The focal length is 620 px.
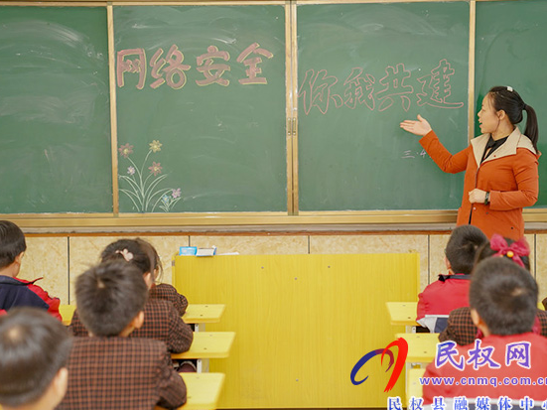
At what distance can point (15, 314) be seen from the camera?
1.39m

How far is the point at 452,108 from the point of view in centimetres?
378

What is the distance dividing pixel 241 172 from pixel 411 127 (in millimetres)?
1080

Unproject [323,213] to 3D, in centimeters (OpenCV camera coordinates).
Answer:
(31, 6, 386)

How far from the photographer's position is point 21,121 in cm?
395

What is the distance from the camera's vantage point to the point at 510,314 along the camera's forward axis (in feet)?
5.66

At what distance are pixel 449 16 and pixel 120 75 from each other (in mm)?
2036

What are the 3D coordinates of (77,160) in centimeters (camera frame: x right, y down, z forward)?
(-123, -28, 395)

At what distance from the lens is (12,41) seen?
3916 millimetres

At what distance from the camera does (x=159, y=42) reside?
12.6 feet

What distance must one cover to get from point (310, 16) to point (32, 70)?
1754 mm

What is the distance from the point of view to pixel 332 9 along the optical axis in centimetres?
379

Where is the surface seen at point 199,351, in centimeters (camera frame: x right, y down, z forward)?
(-28, 55, 234)

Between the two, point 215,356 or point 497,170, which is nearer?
point 215,356

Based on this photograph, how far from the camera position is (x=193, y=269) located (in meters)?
3.45

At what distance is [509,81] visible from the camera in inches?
148

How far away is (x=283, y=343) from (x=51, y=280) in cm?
165

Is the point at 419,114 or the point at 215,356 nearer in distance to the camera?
the point at 215,356

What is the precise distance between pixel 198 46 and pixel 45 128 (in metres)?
1.09

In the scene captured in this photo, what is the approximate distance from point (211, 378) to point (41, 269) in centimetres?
244

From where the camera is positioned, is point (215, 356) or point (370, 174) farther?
point (370, 174)
